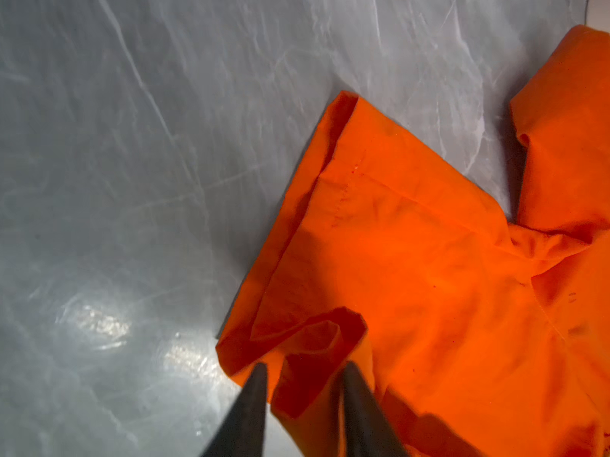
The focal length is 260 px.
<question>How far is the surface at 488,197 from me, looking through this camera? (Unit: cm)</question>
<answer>The surface at 488,197 sits about 20.1 centimeters away.</answer>
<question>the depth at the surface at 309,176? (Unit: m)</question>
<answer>Roughly 0.157 meters from the viewpoint.</answer>
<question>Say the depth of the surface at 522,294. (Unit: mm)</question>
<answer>The camera is 218 millimeters from the surface at 522,294.</answer>
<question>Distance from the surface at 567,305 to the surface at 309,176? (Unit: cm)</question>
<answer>Best guess: 27.0 centimeters.</answer>
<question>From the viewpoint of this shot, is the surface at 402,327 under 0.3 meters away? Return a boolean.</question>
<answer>True</answer>
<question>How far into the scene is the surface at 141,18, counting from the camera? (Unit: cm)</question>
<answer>Looks like 12.9 centimeters.</answer>
